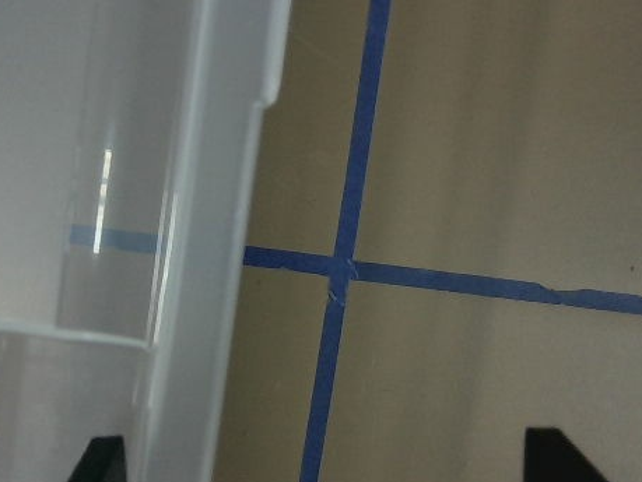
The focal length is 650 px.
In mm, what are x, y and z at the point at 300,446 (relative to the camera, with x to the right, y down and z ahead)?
(-11, 106, 340)

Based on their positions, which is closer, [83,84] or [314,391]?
[83,84]

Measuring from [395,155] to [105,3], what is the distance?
15.6 cm

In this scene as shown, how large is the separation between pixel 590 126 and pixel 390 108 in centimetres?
10.1

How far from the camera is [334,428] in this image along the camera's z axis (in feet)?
1.116

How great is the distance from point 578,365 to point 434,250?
0.324ft

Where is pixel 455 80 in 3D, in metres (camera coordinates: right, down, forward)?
(0.065, -0.079, 0.317)

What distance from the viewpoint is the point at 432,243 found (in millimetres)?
329

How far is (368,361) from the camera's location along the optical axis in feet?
1.102

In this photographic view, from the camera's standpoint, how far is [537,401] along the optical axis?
1.146 ft

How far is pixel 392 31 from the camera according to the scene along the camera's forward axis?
12.19 inches

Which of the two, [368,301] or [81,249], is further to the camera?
[368,301]

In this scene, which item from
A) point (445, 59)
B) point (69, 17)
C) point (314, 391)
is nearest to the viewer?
point (69, 17)

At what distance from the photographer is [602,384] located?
35.2cm

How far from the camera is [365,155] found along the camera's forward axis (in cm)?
31.8

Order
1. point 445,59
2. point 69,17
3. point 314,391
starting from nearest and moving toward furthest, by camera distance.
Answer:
point 69,17 < point 445,59 < point 314,391

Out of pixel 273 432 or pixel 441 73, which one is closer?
pixel 441 73

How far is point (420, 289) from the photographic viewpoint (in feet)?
1.092

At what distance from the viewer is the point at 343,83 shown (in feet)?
1.021

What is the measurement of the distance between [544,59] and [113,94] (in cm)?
21.0

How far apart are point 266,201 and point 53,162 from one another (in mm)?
104

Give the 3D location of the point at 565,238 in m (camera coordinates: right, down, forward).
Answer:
(0.124, -0.002, 0.336)

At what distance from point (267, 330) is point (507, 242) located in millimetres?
129
